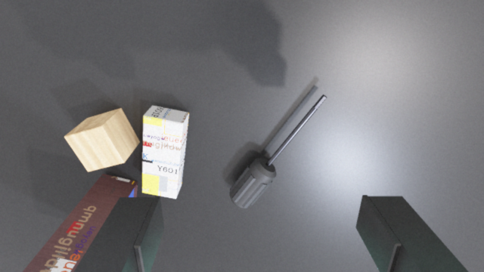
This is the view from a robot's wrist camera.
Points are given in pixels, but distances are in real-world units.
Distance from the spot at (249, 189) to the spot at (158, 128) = 8.2 centimeters
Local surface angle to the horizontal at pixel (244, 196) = 7°
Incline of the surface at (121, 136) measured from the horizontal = 90°
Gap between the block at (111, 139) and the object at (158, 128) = 0.9 centimeters
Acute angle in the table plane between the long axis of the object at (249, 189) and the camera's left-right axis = 58°
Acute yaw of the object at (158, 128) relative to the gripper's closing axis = 80°
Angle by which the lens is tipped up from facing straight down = 29°
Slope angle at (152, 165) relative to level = 0°
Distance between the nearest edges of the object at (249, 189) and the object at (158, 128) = 4.1 centimeters
